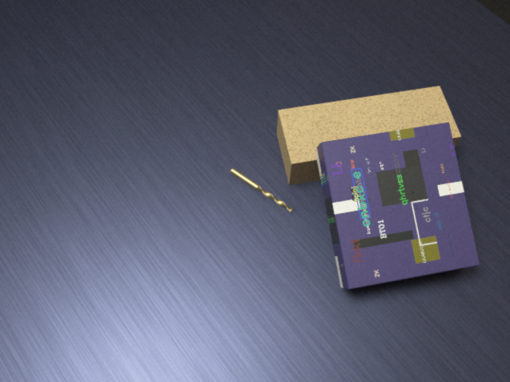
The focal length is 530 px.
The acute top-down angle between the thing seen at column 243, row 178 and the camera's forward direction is 52 deg.
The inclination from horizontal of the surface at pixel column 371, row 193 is 21 deg.
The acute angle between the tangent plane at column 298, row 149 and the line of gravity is 90 deg.
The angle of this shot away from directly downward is 27 deg.
